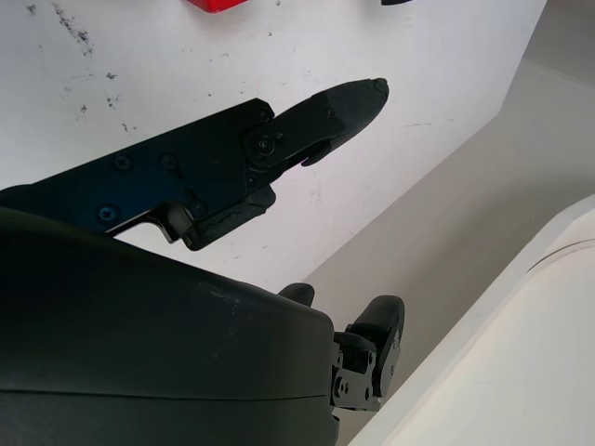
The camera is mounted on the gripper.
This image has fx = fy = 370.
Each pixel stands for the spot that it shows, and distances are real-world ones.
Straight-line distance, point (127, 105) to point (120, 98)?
0.8 cm

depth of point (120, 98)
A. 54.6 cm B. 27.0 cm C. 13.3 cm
B

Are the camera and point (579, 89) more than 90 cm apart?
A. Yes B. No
A

